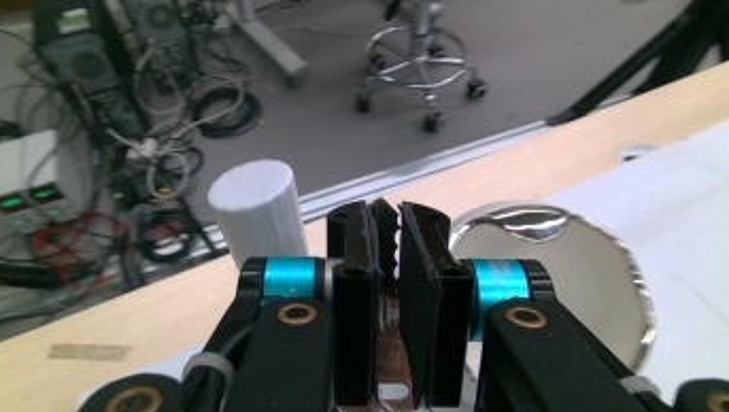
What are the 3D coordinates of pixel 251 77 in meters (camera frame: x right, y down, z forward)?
(-0.394, -0.447, 1.600)

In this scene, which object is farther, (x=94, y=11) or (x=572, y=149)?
(x=94, y=11)

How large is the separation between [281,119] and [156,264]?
0.604m

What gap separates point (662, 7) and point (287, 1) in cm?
147.3

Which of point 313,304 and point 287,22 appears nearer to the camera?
point 313,304

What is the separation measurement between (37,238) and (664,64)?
5.868 ft

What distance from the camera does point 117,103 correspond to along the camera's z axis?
1.322 meters

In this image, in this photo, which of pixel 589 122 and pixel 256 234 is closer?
pixel 256 234

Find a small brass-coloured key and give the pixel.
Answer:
(392, 366)

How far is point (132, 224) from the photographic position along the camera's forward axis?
119.6 cm

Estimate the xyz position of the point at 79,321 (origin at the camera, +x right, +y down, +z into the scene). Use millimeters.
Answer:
(-243, 99, 377)

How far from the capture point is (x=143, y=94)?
1.466 metres

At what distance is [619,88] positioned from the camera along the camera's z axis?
1398 millimetres

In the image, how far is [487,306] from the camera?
79mm

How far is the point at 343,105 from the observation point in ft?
4.980

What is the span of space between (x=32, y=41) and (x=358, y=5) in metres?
1.175

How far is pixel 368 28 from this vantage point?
70.26 inches

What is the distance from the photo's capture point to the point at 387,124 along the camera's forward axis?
1.464 m
